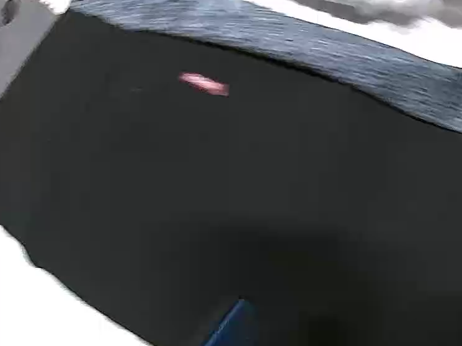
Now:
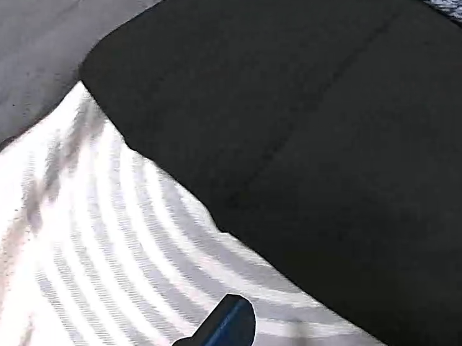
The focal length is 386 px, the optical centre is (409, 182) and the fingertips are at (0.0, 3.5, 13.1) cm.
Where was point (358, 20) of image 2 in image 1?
[104, 70]
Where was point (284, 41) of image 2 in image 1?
[54, 109]
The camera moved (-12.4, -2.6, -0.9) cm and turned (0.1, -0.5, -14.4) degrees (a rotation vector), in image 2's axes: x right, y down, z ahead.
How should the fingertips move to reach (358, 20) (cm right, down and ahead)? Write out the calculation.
Match in image 1: (104, 70)
Lens distortion: too large to triangulate
Depth by eye ≈ 16.5 cm
Right of the camera ≈ -2.3 cm
Down from the camera ≈ -7.5 cm
From the fingertips = (right, down, depth) - fingertips = (-2.3, -7.5, 16.5) - (0.0, 3.5, 13.1) = (-2.3, -11.0, 3.4) cm
Is that point where the fingertips would close? no
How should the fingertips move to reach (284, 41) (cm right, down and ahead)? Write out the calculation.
Match in image 1: (54, 109)
Lens distortion: too large to triangulate
Depth by eye ≈ 15.2 cm
Right of the camera ≈ -5.4 cm
Down from the camera ≈ -6.1 cm
From the fingertips = (right, down, depth) - fingertips = (-5.4, -6.1, 15.2) - (0.0, 3.5, 13.1) = (-5.4, -9.6, 2.1) cm
Is that point where the fingertips would close? no
